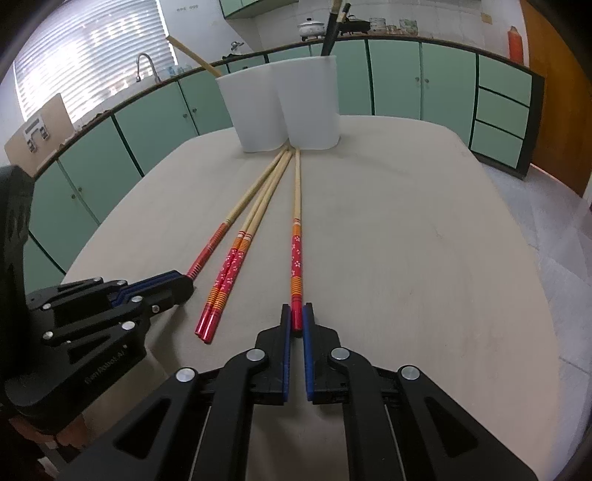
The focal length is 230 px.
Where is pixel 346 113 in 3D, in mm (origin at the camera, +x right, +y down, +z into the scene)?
(399, -1092, 1522)

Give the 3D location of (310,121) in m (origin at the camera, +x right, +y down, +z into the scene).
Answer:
(0.017, -0.157, 0.242)

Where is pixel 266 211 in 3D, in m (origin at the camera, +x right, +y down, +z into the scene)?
(-0.027, -0.036, 0.199)

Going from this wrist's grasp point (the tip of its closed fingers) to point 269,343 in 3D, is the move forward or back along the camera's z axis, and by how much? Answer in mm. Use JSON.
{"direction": "back", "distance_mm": 41}

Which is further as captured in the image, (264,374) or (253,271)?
(253,271)

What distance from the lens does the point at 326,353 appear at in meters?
0.082

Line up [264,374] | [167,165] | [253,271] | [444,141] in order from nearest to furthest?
[264,374], [253,271], [444,141], [167,165]

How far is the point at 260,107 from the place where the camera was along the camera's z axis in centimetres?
24.4

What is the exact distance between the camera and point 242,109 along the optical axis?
24.7cm

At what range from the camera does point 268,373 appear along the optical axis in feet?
0.235

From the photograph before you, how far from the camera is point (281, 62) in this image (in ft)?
0.604

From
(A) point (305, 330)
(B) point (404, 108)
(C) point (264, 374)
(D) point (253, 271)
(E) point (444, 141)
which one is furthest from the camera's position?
(B) point (404, 108)

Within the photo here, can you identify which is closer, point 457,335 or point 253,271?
point 457,335

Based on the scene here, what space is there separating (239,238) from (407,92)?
5.224 ft

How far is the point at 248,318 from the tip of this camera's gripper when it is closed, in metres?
0.031

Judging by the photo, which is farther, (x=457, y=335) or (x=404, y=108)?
(x=404, y=108)

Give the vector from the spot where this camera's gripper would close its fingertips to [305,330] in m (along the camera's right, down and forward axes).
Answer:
(0.003, -0.001, -0.032)

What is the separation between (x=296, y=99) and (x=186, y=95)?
4.836ft

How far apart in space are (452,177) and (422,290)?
15.0 cm

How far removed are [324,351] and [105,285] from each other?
151 millimetres

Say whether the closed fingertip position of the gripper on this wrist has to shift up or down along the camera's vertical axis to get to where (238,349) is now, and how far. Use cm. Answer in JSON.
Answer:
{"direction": "down", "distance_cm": 2.0}

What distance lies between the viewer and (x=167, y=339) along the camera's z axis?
0.426 feet

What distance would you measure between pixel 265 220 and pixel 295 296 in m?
0.083

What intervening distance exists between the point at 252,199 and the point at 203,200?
6.8 centimetres

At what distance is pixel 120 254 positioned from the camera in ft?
0.688

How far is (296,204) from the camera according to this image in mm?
192

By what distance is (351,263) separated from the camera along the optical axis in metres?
0.145
